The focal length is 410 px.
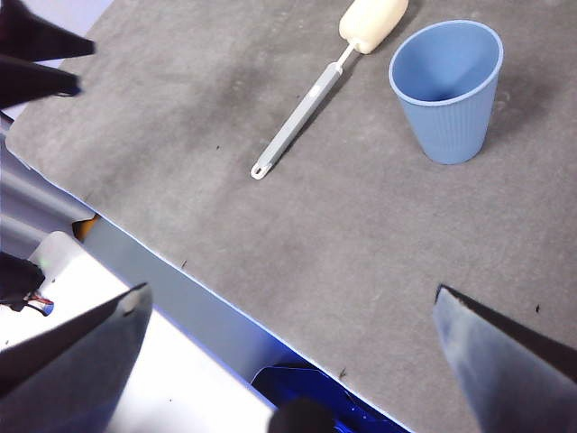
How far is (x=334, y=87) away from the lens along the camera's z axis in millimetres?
485

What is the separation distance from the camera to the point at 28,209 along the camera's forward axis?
1.47 metres

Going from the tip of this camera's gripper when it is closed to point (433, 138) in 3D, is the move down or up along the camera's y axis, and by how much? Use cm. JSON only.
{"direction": "up", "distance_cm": 9.1}

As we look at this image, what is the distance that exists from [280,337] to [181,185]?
24.1 centimetres

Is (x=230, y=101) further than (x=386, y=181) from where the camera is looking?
Yes

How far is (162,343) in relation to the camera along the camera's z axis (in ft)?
1.46

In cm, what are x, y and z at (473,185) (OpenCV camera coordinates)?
(16.1, -2.7, 36.8)

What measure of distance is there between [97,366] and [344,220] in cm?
32.2

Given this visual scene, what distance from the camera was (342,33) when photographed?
492 mm

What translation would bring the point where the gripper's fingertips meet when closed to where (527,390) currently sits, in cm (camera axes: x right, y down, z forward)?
(5.1, 1.3, -4.4)

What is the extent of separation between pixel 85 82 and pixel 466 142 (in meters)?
0.65

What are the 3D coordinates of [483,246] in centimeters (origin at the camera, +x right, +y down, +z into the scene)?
(15.8, 2.6, 34.3)

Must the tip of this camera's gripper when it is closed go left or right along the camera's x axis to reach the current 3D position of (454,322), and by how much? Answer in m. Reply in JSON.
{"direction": "right", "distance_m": 0.046}

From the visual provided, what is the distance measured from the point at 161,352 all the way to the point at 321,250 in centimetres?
20.8

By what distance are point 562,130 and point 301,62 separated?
304mm

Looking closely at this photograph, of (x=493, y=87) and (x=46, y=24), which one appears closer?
(x=493, y=87)

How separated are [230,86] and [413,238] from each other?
1.100ft

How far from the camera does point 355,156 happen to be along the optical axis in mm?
431

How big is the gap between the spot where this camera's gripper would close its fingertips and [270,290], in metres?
0.28

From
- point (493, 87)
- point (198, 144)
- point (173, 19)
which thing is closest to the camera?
point (493, 87)

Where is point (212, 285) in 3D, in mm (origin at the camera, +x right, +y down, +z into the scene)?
(-89, 75, 434)

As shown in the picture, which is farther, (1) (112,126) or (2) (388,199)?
(1) (112,126)

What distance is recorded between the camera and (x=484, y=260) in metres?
0.34

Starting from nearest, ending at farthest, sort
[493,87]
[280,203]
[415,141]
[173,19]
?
[493,87], [415,141], [280,203], [173,19]

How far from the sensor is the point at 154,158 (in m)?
0.56

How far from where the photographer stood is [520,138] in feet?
1.21

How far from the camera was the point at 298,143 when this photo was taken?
0.47m
